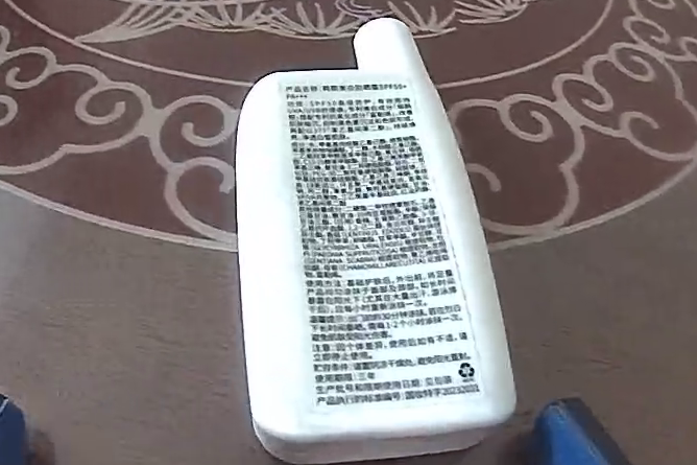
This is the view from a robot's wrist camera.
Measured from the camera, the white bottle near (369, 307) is 11.3 cm away.
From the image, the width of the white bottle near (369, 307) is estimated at 4.8 cm.
